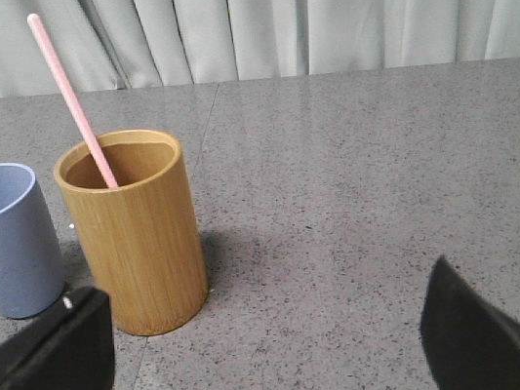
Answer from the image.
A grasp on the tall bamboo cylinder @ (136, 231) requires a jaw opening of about 0.08 m.
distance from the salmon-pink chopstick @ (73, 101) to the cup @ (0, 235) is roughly 0.10 m
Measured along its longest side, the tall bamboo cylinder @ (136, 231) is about 0.15 m.
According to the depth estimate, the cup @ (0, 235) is 0.33 m from the camera.
